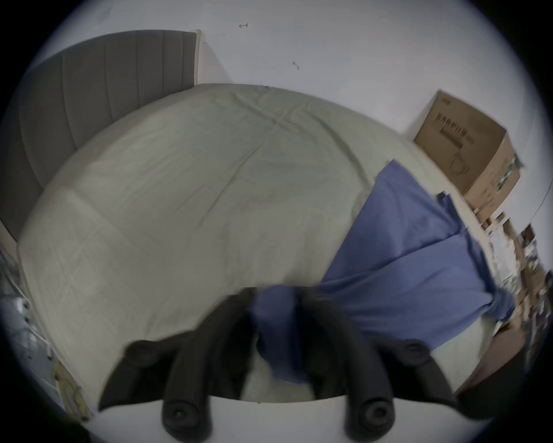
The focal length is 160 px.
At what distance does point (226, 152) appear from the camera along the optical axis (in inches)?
8.90

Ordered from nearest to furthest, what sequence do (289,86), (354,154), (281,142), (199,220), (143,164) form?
(199,220), (143,164), (281,142), (354,154), (289,86)

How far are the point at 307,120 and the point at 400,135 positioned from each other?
908 mm

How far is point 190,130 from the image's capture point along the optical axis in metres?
0.281

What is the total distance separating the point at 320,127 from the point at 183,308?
47.3 centimetres

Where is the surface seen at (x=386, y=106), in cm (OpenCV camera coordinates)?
(67.8, -71.6, 69.5)

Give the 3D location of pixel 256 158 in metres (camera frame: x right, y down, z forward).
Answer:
(-0.029, -0.091, 0.223)

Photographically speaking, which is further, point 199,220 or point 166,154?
point 166,154

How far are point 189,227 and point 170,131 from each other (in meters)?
0.295

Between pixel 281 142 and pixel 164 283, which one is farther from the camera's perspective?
pixel 281 142

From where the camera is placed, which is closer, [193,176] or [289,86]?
[193,176]

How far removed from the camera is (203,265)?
0.114 m

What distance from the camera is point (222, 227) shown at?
0.456 feet

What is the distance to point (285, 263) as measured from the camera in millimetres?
128

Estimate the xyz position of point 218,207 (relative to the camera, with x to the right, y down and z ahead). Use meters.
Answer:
(-0.057, -0.015, 0.154)

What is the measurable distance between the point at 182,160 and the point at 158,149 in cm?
8.5

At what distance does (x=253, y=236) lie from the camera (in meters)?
0.138

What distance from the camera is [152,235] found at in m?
0.121

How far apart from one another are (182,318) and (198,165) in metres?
0.185

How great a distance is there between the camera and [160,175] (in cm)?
17.6

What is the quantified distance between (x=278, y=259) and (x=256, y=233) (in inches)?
1.16

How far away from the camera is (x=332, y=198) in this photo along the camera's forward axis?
0.190 meters

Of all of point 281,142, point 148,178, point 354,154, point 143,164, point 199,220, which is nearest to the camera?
point 199,220
